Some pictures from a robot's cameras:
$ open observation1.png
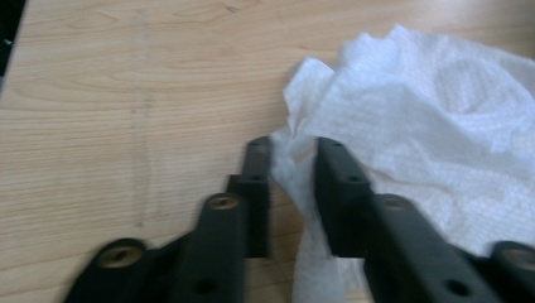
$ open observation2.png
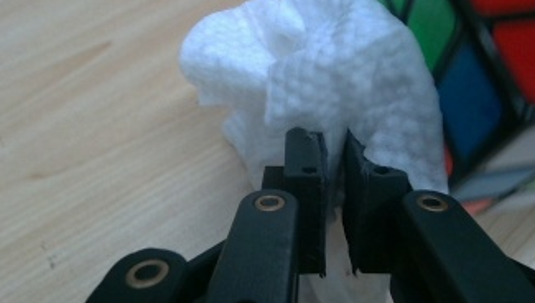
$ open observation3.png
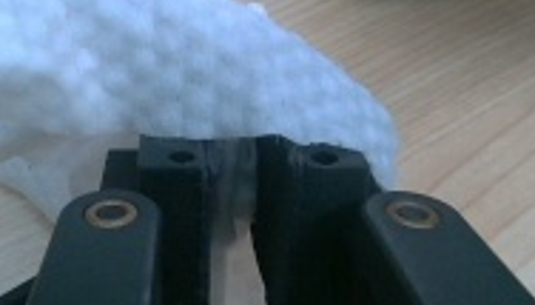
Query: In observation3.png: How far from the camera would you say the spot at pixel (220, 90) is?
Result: About 9 centimeters.
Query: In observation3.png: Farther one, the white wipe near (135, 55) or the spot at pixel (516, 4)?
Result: The spot at pixel (516, 4).
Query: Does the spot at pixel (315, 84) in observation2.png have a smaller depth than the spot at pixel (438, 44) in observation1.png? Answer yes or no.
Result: Yes.
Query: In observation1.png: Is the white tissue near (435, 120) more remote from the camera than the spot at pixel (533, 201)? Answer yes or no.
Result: Yes.
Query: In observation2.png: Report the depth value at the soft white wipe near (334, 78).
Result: About 8 centimeters.
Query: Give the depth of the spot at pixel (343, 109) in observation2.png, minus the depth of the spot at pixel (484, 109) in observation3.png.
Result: -8 centimeters.
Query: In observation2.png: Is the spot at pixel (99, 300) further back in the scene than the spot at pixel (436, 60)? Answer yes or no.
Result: No.
